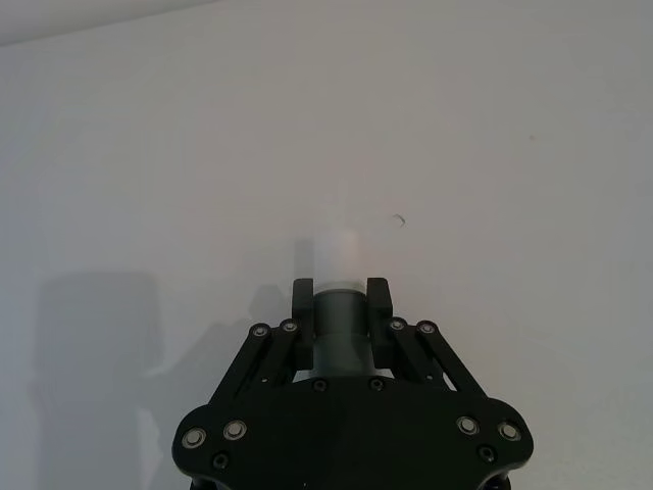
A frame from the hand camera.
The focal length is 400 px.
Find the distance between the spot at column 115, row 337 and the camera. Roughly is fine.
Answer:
16cm.
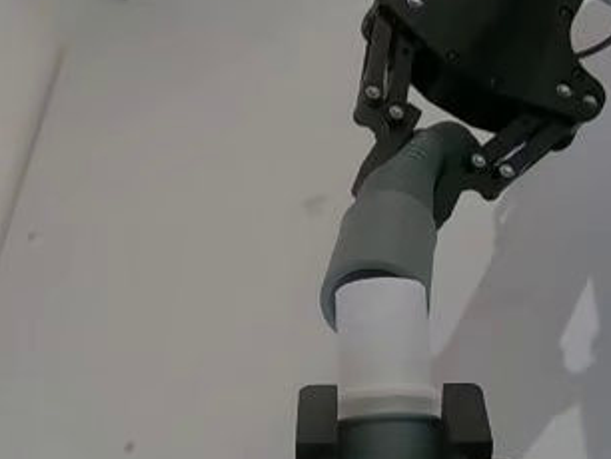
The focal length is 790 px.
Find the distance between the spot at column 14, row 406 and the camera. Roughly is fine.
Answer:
48cm.
